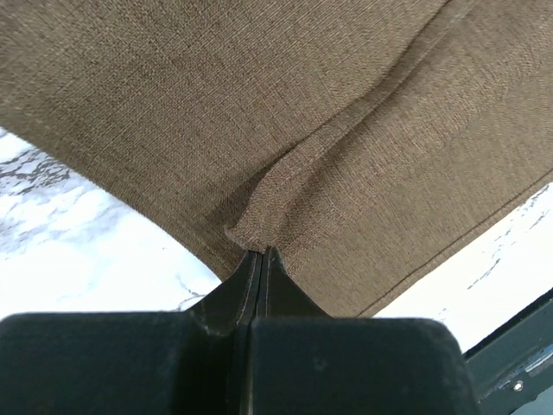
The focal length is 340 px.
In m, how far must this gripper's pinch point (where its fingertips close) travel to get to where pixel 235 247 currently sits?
0.03

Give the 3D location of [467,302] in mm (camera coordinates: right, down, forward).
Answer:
(137, 66, 243)

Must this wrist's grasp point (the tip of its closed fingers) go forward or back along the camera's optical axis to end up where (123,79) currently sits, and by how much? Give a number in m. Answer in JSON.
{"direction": "back", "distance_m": 0.024}

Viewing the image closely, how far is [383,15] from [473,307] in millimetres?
213

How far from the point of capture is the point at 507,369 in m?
0.30

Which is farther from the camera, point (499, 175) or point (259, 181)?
point (499, 175)

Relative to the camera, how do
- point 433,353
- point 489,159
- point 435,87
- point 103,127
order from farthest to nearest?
1. point 489,159
2. point 435,87
3. point 103,127
4. point 433,353

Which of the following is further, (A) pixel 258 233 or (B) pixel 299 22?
(A) pixel 258 233

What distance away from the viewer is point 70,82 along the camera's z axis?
0.12m

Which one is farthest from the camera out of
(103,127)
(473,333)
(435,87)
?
(473,333)

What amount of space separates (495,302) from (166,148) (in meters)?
0.26

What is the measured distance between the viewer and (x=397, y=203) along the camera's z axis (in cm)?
18.4

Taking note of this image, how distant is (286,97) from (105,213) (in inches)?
3.66

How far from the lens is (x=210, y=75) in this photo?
0.13 metres

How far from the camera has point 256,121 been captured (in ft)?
0.48

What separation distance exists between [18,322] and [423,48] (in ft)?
0.55

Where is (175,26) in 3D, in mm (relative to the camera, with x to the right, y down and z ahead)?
(-37, -67, 122)

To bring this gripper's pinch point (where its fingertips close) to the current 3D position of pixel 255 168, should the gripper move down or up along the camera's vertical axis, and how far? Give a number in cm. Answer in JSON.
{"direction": "up", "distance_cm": 3.9}

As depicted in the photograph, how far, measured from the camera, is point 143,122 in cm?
13.4

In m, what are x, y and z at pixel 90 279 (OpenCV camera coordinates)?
(-0.089, 0.032, 0.159)

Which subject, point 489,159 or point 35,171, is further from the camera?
point 489,159

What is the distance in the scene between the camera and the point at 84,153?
133 mm

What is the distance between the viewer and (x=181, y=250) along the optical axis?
0.540 feet

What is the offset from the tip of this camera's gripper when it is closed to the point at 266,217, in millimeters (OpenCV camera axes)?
(1, -16, 12)

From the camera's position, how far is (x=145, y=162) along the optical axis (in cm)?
14.1

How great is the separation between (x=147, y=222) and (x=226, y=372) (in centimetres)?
11.4

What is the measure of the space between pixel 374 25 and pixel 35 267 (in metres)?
0.18
